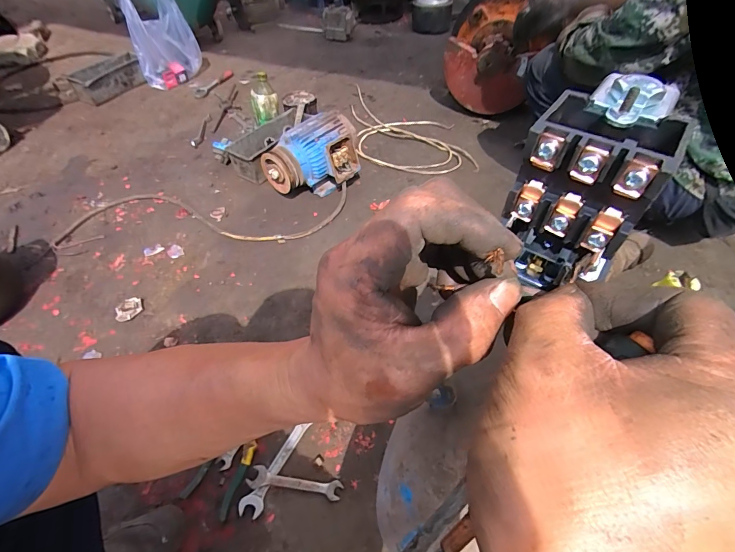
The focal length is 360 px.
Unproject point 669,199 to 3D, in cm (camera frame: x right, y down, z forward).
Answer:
(70.9, -18.0, 85.3)

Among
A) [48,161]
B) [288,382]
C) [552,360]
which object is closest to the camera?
[552,360]

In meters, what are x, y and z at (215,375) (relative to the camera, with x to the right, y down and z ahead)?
(-0.091, 0.060, 0.219)

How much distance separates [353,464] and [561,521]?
59.2 cm

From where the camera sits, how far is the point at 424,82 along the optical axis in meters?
1.61

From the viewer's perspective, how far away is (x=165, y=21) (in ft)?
4.99

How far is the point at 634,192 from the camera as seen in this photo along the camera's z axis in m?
0.12

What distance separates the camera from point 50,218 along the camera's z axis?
1.07 metres

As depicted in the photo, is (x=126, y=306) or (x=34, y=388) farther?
(x=126, y=306)

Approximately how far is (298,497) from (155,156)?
1.19 metres

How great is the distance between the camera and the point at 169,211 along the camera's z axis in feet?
3.50

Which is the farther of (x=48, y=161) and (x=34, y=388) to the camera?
(x=48, y=161)

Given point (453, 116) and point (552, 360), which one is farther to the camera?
point (453, 116)

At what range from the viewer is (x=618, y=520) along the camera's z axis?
0.266 ft

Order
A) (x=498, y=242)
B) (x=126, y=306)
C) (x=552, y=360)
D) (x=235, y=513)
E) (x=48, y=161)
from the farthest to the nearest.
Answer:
(x=48, y=161) → (x=126, y=306) → (x=235, y=513) → (x=498, y=242) → (x=552, y=360)

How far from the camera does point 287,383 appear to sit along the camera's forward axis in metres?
0.19

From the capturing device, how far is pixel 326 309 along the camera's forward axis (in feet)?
0.48

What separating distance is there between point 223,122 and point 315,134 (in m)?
0.64

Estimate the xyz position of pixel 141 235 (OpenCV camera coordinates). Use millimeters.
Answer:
(-625, -111, 1004)

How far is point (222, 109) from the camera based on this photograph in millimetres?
1461

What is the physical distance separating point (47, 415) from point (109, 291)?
729mm

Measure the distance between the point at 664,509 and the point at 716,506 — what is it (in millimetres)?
10

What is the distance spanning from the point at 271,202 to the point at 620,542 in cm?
108.8
